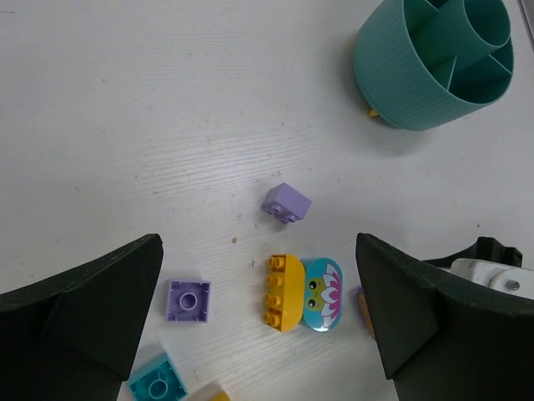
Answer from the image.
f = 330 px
| yellow rounded brick pixel | x=283, y=291 |
| teal brick pixel | x=157, y=385 |
| width (the small lilac brick seen at x=285, y=203) (millimeters) | 40 |
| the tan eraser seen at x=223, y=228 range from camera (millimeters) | can't see any tan eraser |
